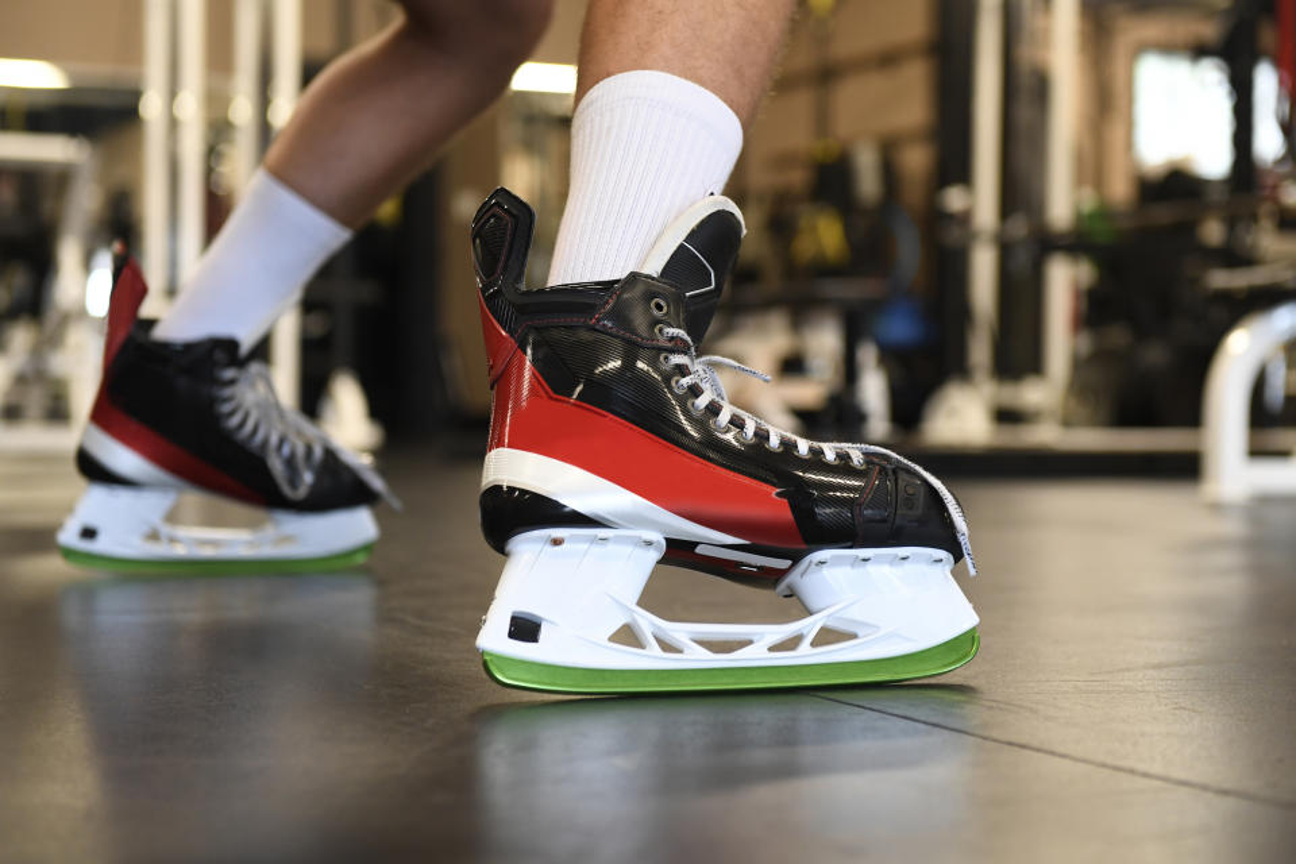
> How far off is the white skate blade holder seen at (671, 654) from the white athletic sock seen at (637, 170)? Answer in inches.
11.3 inches.
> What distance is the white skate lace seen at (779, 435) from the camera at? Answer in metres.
1.254 metres.
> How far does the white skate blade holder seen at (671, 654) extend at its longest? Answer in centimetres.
27.2 centimetres.
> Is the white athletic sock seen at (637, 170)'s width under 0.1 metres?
Yes.
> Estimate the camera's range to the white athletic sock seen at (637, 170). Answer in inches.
50.0 inches.
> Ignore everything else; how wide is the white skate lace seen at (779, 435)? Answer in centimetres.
1.1 centimetres.
